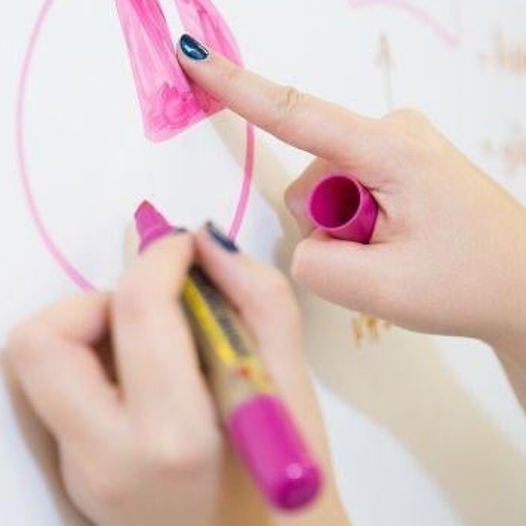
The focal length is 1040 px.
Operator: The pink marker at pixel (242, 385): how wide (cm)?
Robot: Approximately 1.6 cm.
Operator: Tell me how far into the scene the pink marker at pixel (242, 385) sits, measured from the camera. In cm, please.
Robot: Approximately 29.2 cm.
